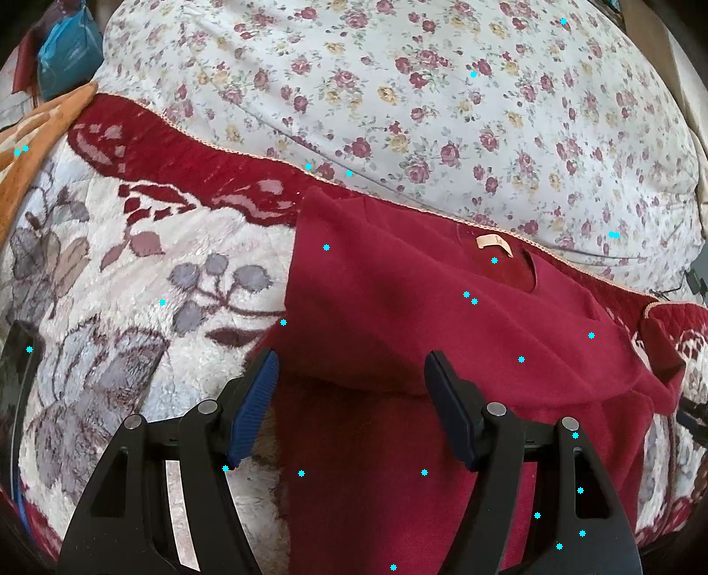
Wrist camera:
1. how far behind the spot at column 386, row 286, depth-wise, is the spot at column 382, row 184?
about 17.3 centimetres
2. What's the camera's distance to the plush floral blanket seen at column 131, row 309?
about 13.7 centimetres
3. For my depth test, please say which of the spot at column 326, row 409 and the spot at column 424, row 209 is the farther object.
the spot at column 424, row 209
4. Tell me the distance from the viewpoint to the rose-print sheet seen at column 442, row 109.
about 27.8 centimetres
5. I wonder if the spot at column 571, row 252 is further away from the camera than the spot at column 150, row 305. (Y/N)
Y
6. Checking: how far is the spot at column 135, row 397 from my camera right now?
about 10.6 centimetres
